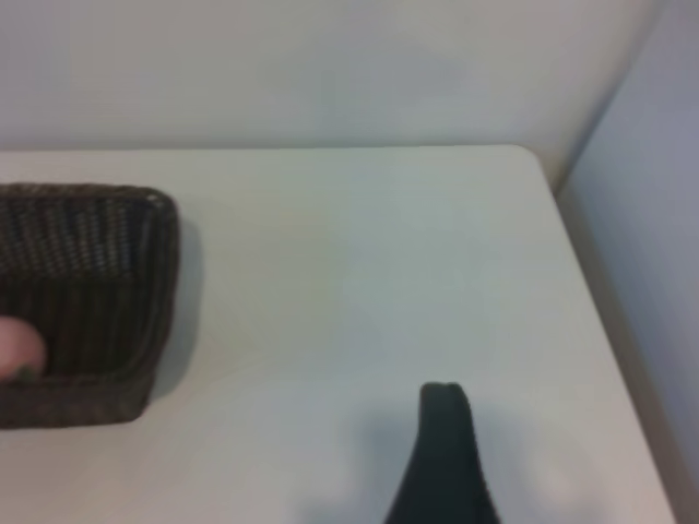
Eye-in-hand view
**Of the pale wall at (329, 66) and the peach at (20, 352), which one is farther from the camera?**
It would be the pale wall.

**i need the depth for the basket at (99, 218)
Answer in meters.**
Close to 0.527 meters.

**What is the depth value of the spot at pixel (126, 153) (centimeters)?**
Estimated at 68.3 centimeters.

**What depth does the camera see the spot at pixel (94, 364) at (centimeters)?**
Estimated at 52.3 centimeters.

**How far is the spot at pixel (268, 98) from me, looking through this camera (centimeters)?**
Its depth is about 64.8 centimeters.

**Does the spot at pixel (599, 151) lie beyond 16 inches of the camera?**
yep

